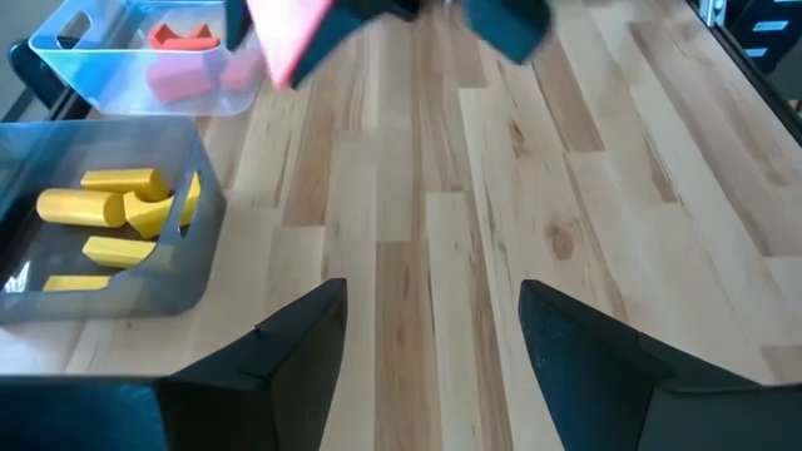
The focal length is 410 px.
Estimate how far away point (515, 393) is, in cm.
27.3
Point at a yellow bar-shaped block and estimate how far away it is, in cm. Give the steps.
Pixel: (79, 207)
Edge pixels: (79, 225), (82, 191)
Size in the image = √((82 − 79)² + (225 − 191)²) = 34 px
Actual size ≈ 2.9 cm
Depth = focal length × actual size / size in the image = 410 × 2.9 / 34 = 35.0 cm
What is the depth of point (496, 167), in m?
0.38
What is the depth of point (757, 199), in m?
0.35
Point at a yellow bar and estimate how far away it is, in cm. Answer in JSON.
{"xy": [115, 252], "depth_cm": 31.1}
